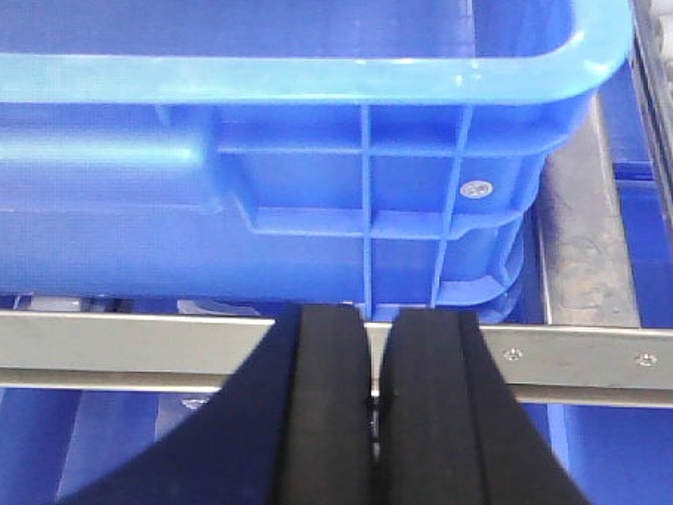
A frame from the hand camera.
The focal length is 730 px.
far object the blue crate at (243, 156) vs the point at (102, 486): The blue crate at (243, 156)
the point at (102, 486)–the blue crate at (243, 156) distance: 15.6 centimetres
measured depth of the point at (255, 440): 8.5 centimetres
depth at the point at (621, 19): 18.5 centimetres
